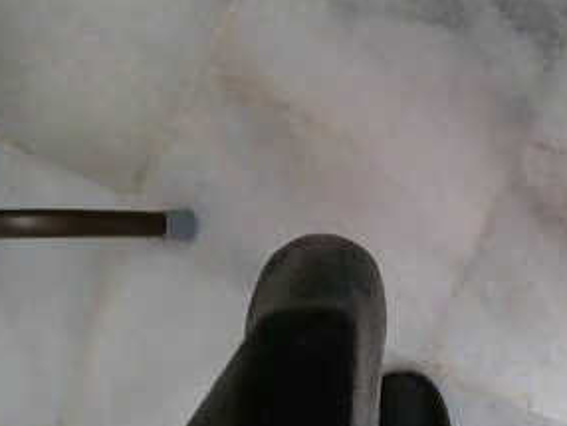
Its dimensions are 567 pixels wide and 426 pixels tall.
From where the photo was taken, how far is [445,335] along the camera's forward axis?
63.9cm

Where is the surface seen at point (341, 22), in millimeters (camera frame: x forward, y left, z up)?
(683, -50, 160)

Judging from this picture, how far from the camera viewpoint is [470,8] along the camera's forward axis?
66.4 centimetres

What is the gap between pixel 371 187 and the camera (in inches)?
26.10

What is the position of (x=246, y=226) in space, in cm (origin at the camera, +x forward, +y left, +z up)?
(67.8, 2.9, -1.2)

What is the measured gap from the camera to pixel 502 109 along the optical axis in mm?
650

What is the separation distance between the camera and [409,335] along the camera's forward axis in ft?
2.113

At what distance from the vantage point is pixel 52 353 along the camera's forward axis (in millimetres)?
694

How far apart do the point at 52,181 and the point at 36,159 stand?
0.078 feet

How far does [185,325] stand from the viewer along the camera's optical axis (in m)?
0.677

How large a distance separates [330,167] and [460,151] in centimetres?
10.9

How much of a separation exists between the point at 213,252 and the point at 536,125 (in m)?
0.288

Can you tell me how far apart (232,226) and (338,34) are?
18.4cm

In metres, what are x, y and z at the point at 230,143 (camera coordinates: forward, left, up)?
(0.689, 0.042, 0.057)

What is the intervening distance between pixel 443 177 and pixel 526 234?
0.083m

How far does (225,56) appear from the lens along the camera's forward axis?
2.293ft

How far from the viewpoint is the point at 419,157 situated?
658 mm

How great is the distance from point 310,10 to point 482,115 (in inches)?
6.76
